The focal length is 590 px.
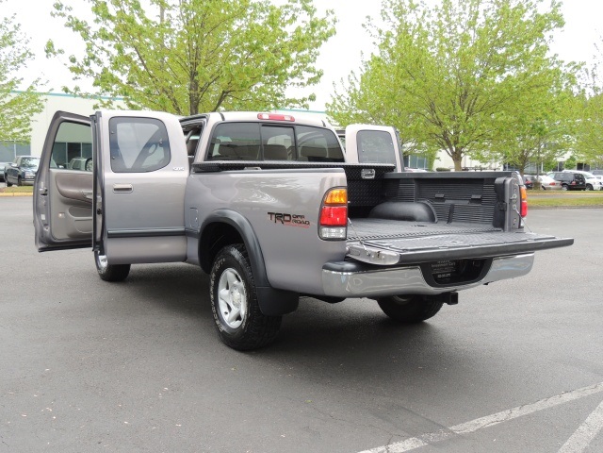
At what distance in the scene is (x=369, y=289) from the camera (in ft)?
12.7

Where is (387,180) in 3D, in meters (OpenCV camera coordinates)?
(0.89, -0.47, 6.05)

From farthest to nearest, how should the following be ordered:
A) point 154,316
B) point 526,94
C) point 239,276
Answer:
point 526,94 > point 154,316 > point 239,276

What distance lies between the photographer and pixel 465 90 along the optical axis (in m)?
22.3

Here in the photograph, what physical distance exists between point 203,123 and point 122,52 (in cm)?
1208

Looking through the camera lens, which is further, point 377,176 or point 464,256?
point 377,176

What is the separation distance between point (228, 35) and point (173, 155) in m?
12.6

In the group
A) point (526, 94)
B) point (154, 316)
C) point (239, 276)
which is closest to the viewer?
point (239, 276)

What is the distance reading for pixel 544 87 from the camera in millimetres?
21797

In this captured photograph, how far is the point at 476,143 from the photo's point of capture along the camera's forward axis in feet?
80.3

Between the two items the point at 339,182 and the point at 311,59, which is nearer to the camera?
the point at 339,182

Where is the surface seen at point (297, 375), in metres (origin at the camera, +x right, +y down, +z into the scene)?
(-0.03, 1.10, 4.38)

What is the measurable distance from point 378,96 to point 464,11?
4.75 m

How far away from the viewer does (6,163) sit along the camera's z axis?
115 ft

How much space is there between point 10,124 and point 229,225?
28.0 metres

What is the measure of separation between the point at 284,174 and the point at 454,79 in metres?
19.6

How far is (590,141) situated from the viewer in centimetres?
3011

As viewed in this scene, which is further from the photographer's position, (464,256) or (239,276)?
(239,276)

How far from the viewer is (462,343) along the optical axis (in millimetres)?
5266

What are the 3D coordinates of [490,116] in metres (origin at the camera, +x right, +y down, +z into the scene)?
(7.17, -4.17, 22.38)

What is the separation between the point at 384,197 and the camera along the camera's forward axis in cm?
608

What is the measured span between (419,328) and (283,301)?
183 cm

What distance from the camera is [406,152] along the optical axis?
1294 inches
